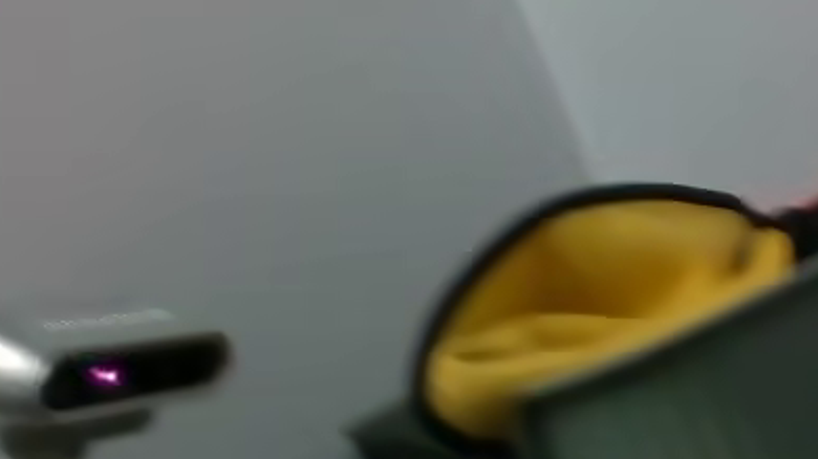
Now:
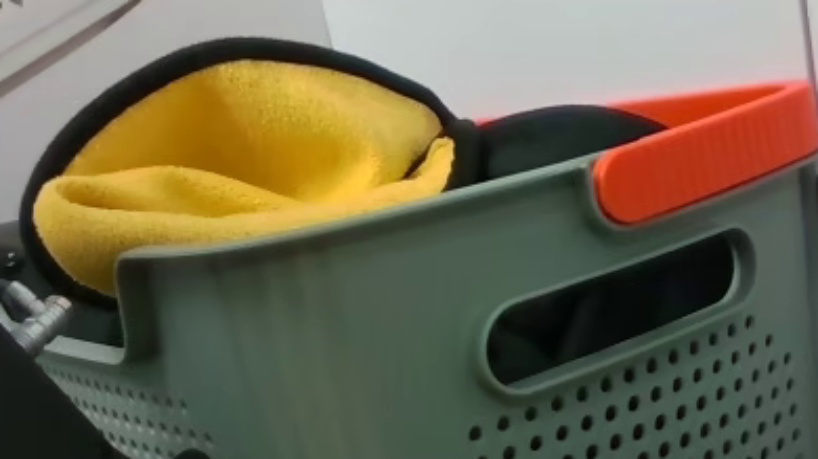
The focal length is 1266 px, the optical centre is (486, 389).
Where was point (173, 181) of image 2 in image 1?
[536, 327]
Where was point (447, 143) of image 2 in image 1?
[767, 233]
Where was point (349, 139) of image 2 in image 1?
[676, 254]
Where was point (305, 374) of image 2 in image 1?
[708, 458]
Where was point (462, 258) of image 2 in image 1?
out of view
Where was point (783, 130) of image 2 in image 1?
out of view
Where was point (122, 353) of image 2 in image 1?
out of view
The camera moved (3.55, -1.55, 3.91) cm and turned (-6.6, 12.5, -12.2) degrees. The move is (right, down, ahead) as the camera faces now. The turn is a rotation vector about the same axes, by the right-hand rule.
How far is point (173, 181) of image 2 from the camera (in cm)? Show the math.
Same point in image 1: (536, 327)
Lens distortion: small
Without the rotation = (536, 327) rotated by (6.6, -12.5, 12.2) degrees = (286, 160)
Shift in x = 286 − 173 = 113 px
Pixels from centre = 286 − 486 = -200 px
Depth = (focal length × move right − pixels from centre × move ahead) / shift = (1266 × 3.55 − (-200) × 3.91) / 113 = (4494.3 − (-782)) / 113 = 5276.3 / 113 = 46.7 cm
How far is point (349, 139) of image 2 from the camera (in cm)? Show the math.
Same point in image 1: (676, 254)
Lens distortion: small
Without the rotation = (676, 254) rotated by (6.6, -12.5, 12.2) degrees = (441, 121)
Shift in x = 441 − 349 = 92 px
Pixels from centre = 441 − 486 = -45 px
Depth = (focal length × move right − pixels from centre × move ahead) / shift = (1266 × 3.55 − (-45) × 3.91) / 92 = (4494.3 − (-175.95)) / 92 = 4670.25 / 92 = 50.8 cm
